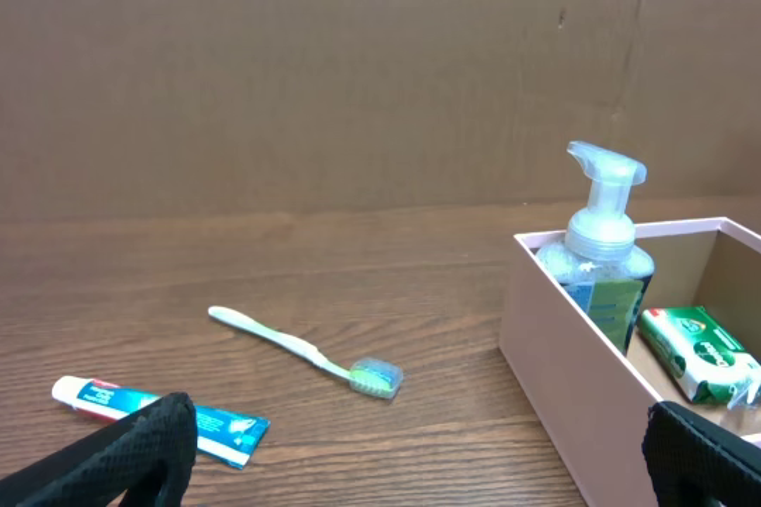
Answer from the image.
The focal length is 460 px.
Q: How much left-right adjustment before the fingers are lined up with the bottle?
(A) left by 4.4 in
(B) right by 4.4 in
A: B
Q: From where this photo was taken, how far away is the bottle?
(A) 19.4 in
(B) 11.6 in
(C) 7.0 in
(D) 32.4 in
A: B
